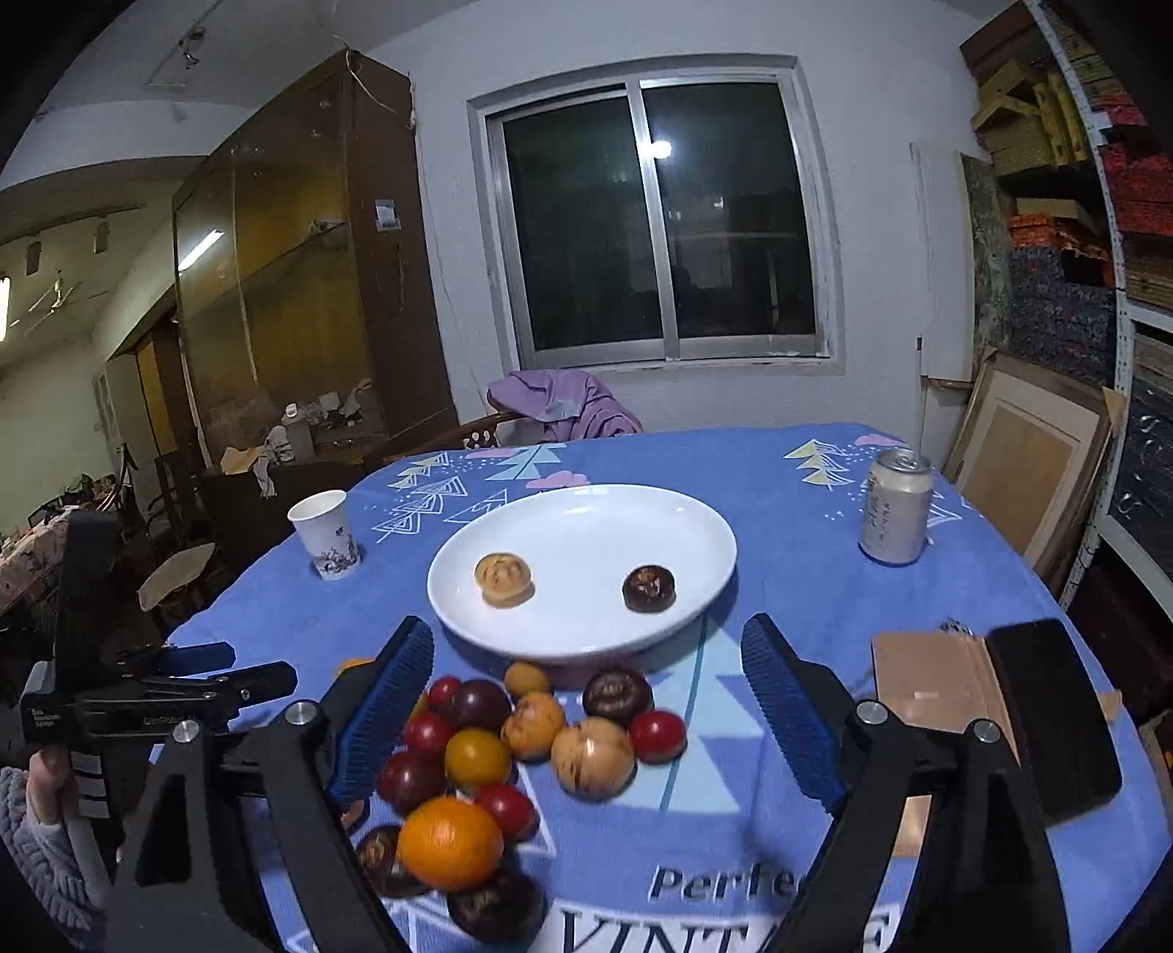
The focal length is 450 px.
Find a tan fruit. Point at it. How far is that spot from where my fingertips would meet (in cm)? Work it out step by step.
Where the fingertips would meet: pixel (592, 624), depth ≈ 12.9 cm
Tan fruit: pixel (504, 576), depth ≈ 35.1 cm
Forward = object depth − fingertip depth = 35.1 − 12.9 = 22.2 cm
Right of the fingertips ≈ -6.8 cm
Down from the fingertips ≈ 2.4 cm
Straight-line distance = √(forward² + right² + down²) = √(22.2² + (-6.8)² + 2.4²) = 23.3 cm
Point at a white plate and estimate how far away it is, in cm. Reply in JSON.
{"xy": [682, 528], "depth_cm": 42.0}
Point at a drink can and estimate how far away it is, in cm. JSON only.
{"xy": [895, 506], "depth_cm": 31.3}
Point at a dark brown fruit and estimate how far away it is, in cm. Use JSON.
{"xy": [649, 589], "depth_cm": 32.4}
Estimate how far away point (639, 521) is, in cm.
45.2
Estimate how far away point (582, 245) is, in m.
1.434
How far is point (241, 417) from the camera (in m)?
1.469
